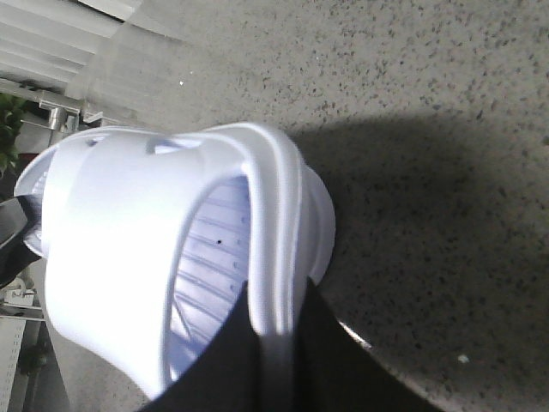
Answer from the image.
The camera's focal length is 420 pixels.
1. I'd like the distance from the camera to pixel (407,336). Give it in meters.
0.170
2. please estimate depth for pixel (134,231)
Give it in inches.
4.9
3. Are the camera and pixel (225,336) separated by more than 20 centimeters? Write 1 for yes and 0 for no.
0
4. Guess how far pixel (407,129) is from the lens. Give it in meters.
0.191
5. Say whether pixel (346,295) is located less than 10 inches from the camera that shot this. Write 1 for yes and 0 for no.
1
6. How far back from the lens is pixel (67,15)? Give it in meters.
0.852
